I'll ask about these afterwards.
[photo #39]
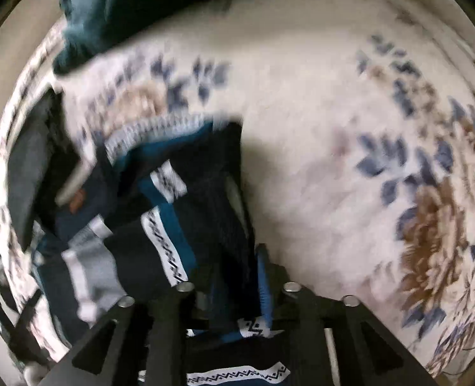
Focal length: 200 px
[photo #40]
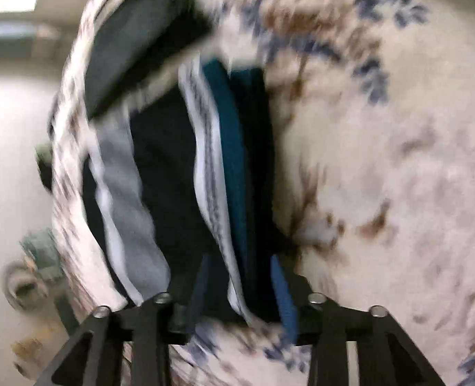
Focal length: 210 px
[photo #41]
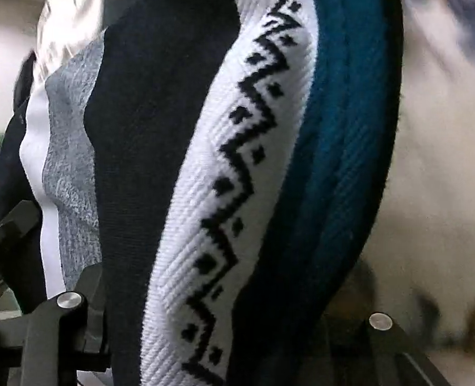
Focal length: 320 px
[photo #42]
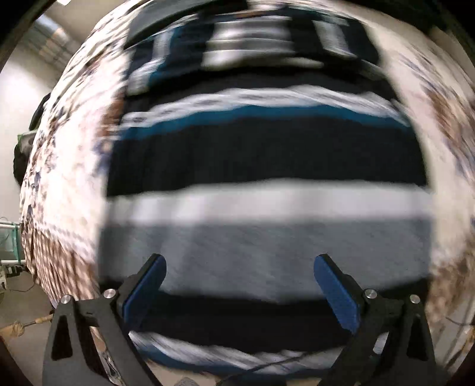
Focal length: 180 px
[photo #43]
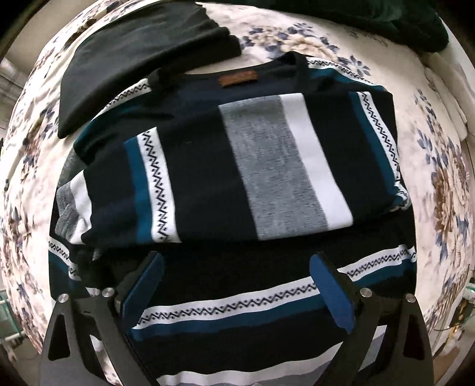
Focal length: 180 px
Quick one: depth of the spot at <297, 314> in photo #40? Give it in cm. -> The depth is 6.6 centimetres.
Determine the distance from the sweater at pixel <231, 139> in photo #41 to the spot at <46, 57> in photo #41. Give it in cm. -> Somewhere around 101.6 centimetres.
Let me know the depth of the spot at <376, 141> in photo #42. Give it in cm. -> The spot at <376, 141> in photo #42 sits about 14.4 centimetres away.
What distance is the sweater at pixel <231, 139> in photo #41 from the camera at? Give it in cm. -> Close to 5.5 centimetres.
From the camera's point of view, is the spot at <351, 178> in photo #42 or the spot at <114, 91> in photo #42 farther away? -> I'd go with the spot at <114, 91> in photo #42.
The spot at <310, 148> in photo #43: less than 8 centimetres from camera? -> Nope.
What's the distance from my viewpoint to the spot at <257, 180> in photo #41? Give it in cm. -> I'd say 5.7 centimetres.
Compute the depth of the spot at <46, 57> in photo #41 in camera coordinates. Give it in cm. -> About 79.6 centimetres from the camera.
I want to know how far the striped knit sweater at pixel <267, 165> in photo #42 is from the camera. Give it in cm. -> The camera is 15.7 centimetres from the striped knit sweater at pixel <267, 165> in photo #42.
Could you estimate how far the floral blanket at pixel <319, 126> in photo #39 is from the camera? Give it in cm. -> The camera is 16.0 centimetres from the floral blanket at pixel <319, 126> in photo #39.
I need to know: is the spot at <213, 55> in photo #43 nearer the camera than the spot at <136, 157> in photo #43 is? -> Nope.
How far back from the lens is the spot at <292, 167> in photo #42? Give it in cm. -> It's roughly 15.3 centimetres from the lens.
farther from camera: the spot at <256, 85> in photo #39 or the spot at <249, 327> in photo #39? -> the spot at <256, 85> in photo #39
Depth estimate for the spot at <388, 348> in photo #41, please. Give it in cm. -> Roughly 7.0 centimetres.
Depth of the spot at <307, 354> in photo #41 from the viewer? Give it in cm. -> It's roughly 7.0 centimetres from the lens.
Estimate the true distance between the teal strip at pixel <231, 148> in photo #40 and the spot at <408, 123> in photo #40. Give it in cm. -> My estimate is 15.0 centimetres.
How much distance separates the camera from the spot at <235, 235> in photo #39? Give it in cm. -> Roughly 12.4 centimetres.
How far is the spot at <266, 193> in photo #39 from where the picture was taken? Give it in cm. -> Depth: 16.6 centimetres.
